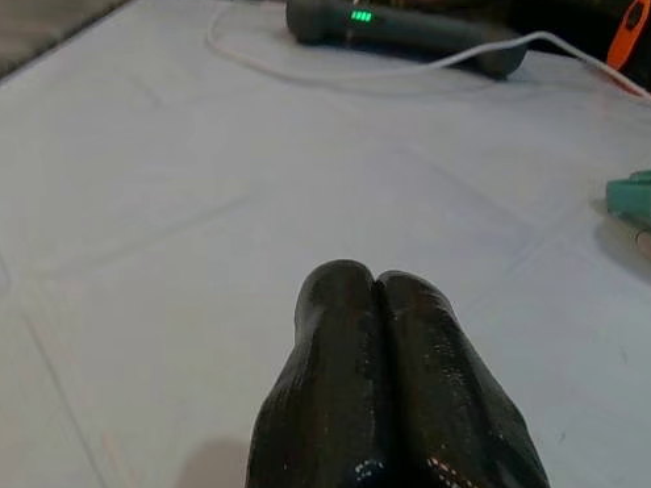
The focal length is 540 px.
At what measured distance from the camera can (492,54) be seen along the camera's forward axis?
17.24 inches

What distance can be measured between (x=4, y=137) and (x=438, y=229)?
0.728 feet

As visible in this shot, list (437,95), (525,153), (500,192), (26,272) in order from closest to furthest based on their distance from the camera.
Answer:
1. (26,272)
2. (500,192)
3. (525,153)
4. (437,95)

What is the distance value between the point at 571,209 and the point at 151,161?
0.23 metres

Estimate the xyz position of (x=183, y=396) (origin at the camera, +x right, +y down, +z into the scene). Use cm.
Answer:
(-4.3, 4.7, 15.9)

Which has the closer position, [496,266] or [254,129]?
[496,266]

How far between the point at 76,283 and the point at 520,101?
363mm

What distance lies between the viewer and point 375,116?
35.4 cm

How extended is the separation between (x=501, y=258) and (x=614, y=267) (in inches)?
2.32

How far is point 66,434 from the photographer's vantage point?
144 millimetres

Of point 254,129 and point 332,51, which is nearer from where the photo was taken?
point 254,129

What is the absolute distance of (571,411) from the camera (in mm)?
175

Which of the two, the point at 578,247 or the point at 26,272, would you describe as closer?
the point at 26,272

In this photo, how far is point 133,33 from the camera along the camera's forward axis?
1.377 feet

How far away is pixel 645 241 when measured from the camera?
0.27 metres

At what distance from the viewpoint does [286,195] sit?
259 millimetres

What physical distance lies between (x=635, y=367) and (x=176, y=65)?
0.34 meters

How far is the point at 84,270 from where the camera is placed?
197mm

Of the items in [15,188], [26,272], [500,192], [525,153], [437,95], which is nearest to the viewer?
[26,272]

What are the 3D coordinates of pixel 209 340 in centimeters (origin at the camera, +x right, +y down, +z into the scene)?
(-3.9, 3.3, 17.8)

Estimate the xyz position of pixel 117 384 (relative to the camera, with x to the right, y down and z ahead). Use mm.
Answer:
(-63, 43, 159)

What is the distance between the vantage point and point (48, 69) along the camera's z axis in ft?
1.13

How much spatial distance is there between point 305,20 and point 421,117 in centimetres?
14.8
